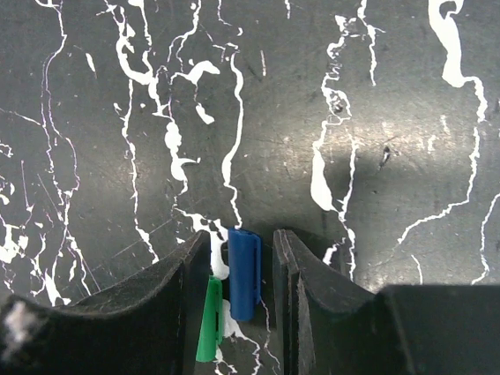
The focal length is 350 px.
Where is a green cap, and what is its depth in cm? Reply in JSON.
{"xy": [212, 326], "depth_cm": 16.4}
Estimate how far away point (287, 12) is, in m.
0.153
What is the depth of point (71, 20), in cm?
17.8
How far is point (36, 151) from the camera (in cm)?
18.9
